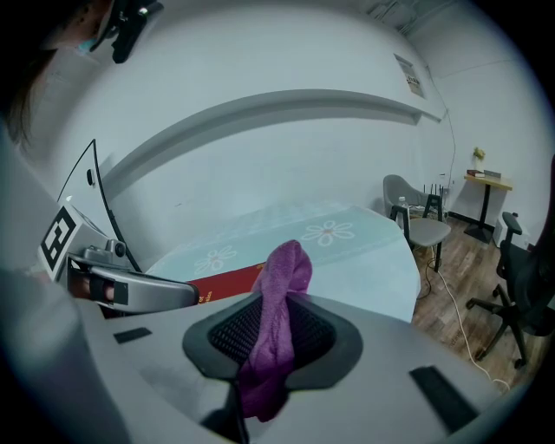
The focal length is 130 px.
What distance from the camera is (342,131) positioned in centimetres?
83.6

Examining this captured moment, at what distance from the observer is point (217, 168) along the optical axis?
804 millimetres

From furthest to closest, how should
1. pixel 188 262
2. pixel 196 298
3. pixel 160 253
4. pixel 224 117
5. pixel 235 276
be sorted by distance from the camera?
pixel 160 253 > pixel 224 117 > pixel 188 262 > pixel 235 276 > pixel 196 298

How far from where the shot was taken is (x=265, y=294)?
9.8cm

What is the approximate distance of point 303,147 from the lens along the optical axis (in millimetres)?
846

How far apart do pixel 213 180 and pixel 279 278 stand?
0.92 metres

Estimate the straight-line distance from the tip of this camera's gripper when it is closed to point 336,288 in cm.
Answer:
14.0

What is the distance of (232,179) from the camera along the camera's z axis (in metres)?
0.84

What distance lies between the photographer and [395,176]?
793 mm

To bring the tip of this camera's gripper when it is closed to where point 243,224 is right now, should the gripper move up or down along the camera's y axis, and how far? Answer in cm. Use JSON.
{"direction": "up", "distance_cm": 6.1}

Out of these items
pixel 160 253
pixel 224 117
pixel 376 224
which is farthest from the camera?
pixel 160 253

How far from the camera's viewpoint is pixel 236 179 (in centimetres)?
84.8

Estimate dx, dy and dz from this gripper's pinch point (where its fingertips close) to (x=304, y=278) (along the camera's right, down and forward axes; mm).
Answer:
(33, -3, 10)

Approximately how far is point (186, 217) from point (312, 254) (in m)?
0.96

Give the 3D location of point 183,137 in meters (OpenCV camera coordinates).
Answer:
(-0.654, -0.616, 0.693)

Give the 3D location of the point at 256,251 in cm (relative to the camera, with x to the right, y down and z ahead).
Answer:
(-6.1, 7.5, 37.7)

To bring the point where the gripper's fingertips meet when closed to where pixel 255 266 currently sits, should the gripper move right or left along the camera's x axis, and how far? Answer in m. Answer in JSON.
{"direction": "left", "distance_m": 0.030}

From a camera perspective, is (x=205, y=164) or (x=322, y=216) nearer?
(x=322, y=216)

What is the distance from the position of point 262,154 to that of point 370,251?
0.85 m

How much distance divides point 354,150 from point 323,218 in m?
0.87

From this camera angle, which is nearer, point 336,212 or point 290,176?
point 336,212

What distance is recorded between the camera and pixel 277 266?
107 mm

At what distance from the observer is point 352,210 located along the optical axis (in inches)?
17.94

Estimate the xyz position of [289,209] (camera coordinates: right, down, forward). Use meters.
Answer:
(0.066, -0.090, 0.714)

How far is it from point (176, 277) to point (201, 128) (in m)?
0.92

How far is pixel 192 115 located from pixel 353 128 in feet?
3.83

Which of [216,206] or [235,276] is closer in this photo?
[235,276]
